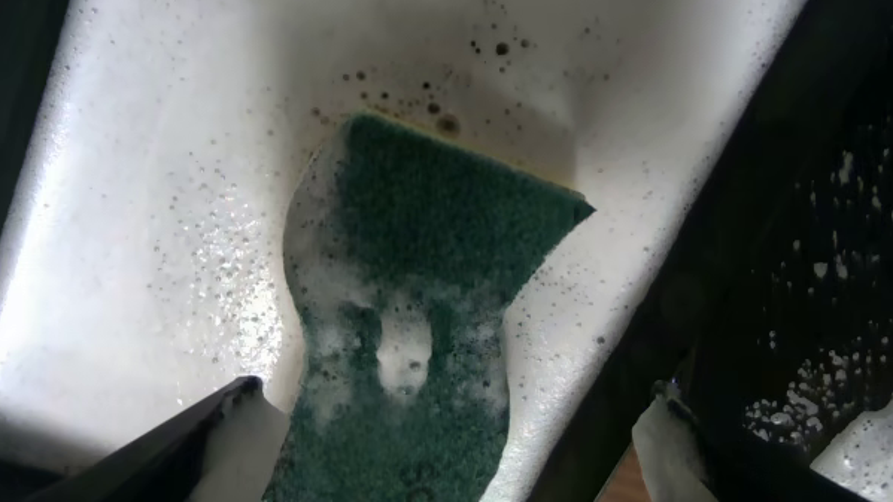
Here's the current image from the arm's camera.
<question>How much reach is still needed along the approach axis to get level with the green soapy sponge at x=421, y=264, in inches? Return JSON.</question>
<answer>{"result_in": 1.6}</answer>
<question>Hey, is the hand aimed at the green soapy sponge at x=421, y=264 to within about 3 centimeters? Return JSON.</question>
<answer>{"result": true}</answer>
